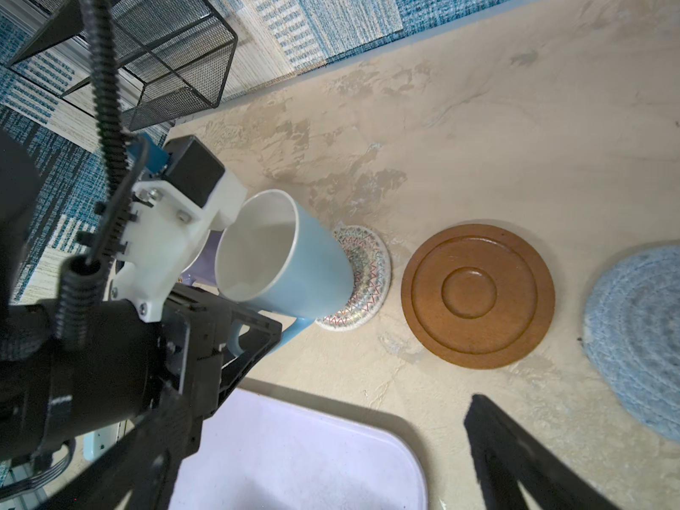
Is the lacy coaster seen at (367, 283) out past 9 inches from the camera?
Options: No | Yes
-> Yes
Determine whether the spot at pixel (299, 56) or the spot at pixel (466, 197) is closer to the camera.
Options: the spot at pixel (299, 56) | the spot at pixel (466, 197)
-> the spot at pixel (466, 197)
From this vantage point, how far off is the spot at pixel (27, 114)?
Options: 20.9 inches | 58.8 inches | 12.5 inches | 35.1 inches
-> 20.9 inches
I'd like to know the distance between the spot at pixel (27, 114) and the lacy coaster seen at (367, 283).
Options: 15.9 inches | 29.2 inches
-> 29.2 inches
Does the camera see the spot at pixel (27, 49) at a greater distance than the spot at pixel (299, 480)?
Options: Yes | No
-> Yes
